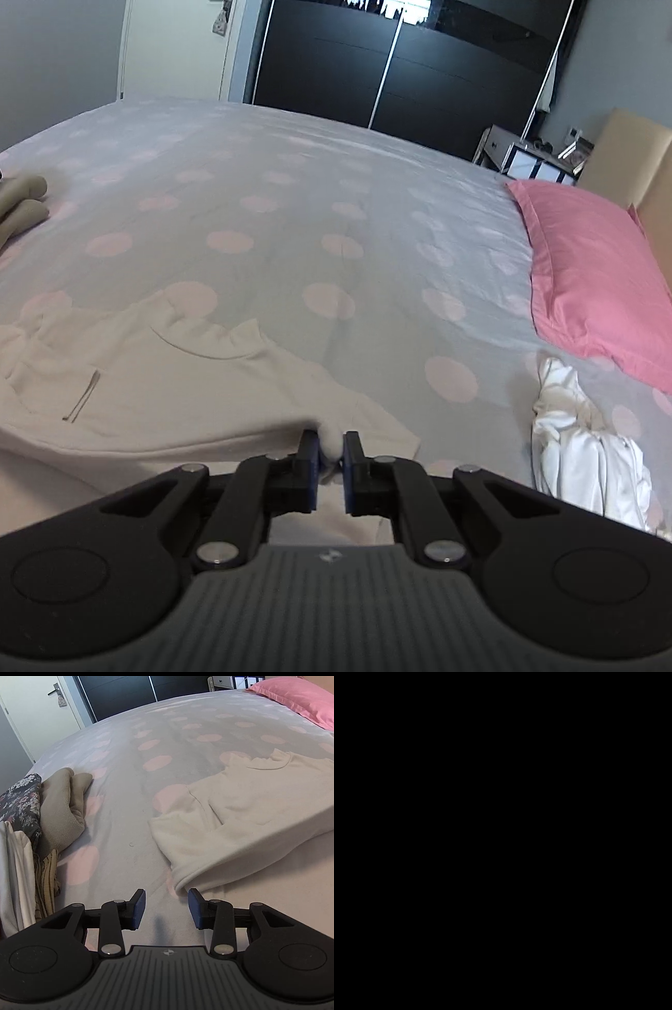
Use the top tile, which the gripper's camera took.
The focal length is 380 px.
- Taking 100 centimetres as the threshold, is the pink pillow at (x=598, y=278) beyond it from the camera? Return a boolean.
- False
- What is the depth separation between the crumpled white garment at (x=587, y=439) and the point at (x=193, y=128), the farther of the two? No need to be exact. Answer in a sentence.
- Along the viewing axis, the point at (x=193, y=128) lies beyond the crumpled white garment at (x=587, y=439) by 62 centimetres.
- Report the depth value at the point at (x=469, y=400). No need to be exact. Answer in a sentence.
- Seen from the camera, the point at (x=469, y=400) lies at a depth of 44 centimetres.
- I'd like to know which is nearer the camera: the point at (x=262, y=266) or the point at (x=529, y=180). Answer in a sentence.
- The nearer to the camera, of the point at (x=262, y=266) and the point at (x=529, y=180), is the point at (x=262, y=266).
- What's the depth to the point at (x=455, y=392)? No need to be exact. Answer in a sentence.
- The z-distance from the camera to the point at (x=455, y=392) is 45 centimetres.
